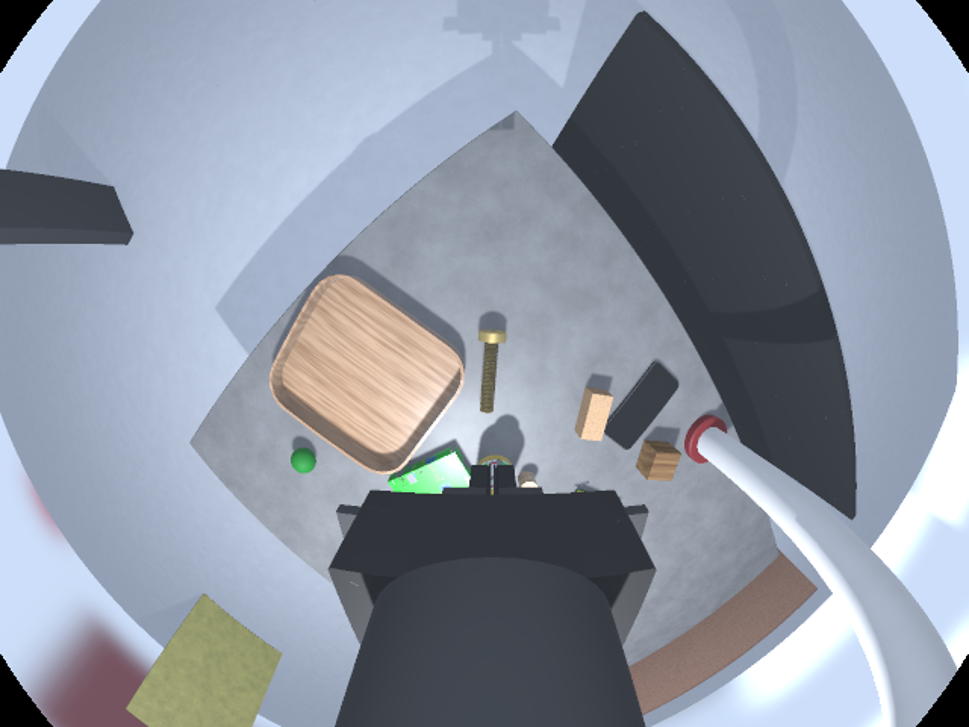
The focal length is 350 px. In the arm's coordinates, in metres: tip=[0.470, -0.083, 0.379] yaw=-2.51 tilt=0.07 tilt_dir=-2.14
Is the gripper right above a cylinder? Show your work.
Cylinder: pixel (526, 479)
Going straight down, the gripper lands at: (478, 355)
Gap right in the image ≈ 0.069 m
Gap up in the image ≈ -0.187 m
Image right, in the arm's axes = (cos(yaw), sin(yaw)) = (cos(-2.51), sin(-2.51)) = (-0.807, -0.590)
Image up, in the arm's axes = (-sin(yaw), cos(yaw)) = (0.590, -0.807)
Move = gap right × image right + gap up × image up = 0.069 × (-0.807, -0.590) + (-0.187) × (0.590, -0.807) = (-0.166, 0.110) m
Target = tip + move = (0.470, -0.083) + (-0.166, 0.110) = (0.304, 0.027) m
Length of the move = √((-0.166)² + 0.110²) = 0.199 m
Lined up (within 0.02 m)? 0.199 ≥ 0.02, so no
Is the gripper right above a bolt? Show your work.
Bolt: pixel (489, 365)
Going straight down, the gripper lands at: (478, 355)
Gap right in the image ≈ 0.015 m
Gap up in the image ≈ -0.008 m
Image right, in the arm's axes = (cos(yaw), sin(yaw)) = (cos(-2.51), sin(-2.51)) = (-0.807, -0.590)
Image up, in the arm's axes = (-sin(yaw), cos(yaw)) = (0.590, -0.807)
Move = gap right × image right + gap up × image up = 0.015 × (-0.807, -0.590) + (-0.008) × (0.590, -0.807) = (-0.017, -0.002) m
Target = tip + move = (0.470, -0.083) + (-0.017, -0.002) = (0.453, -0.085) m
Length of the move = √((-0.017)² + (-0.002)²) = 0.017 m
Lined up (within 0.02 m)? 0.017 < 0.02, so yes
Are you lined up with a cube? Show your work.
Cube: pixel (657, 461)
Going straight down, the gripper lands at: (478, 355)
Gap right in the image ≈ 0.278 m
Gap up in the image ≈ -0.161 m
Image right, in the arm's axes = (cos(yaw), sin(yaw)) = (cos(-2.51), sin(-2.51)) = (-0.807, -0.590)
Image up, in the arm's axes = (-sin(yaw), cos(yaw)) = (0.590, -0.807)
Move = gap right × image right + gap up × image up = 0.278 × (-0.807, -0.590) + (-0.161) × (0.590, -0.807) = (-0.319, -0.034) m
Target = tip + move = (0.470, -0.083) + (-0.319, -0.034) = (0.151, -0.117) m
Length of the move = √((-0.319)² + (-0.034)²) = 0.321 m
Lined up (within 0.02 m)? 0.321 ≥ 0.02, so no
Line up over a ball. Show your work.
Ball: pixel (303, 461)
Going straight down, the gripper lands at: (478, 355)
Gap right in the image ≈ -0.274 m
Gap up in the image ≈ -0.151 m
Image right, in the arm's axes = (cos(yaw), sin(yaw)) = (cos(-2.51), sin(-2.51)) = (-0.807, -0.590)
Image up, in the arm's axes = (-sin(yaw), cos(yaw)) = (0.590, -0.807)
Move = gap right × image right + gap up × image up = -0.274 × (-0.807, -0.590) + (-0.151) × (0.590, -0.807) = (0.132, 0.284) m
Target = tip + move = (0.470, -0.083) + (0.132, 0.284) = (0.602, 0.201) m
Length of the move = √(0.132² + 0.284²) = 0.313 m
Lined up before the move (within 0.02 m)? 0.313 ≥ 0.02, so no
